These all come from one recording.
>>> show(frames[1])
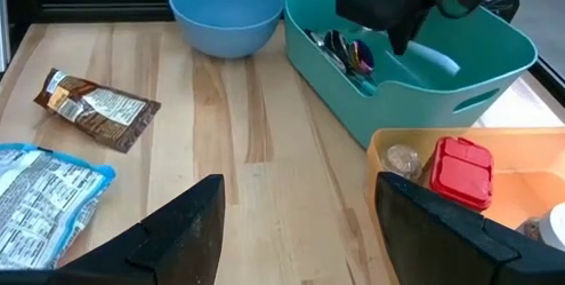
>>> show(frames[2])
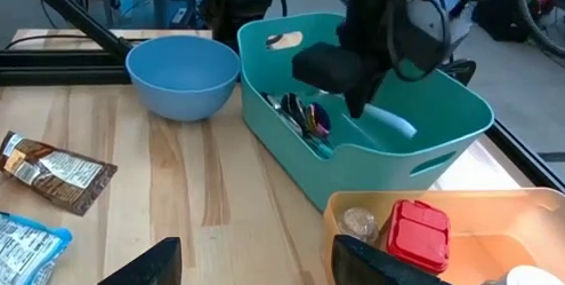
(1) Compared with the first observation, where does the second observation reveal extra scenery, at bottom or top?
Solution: top
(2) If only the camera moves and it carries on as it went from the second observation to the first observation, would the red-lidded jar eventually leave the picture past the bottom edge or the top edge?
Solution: the top edge
